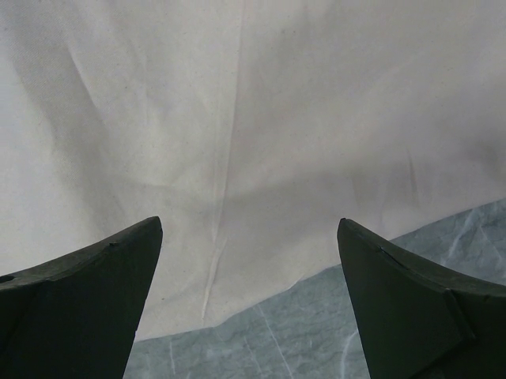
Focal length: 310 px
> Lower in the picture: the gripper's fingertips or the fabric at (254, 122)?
The gripper's fingertips.
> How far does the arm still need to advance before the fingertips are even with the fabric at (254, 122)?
About 94 millimetres.
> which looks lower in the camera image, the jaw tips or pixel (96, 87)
The jaw tips.
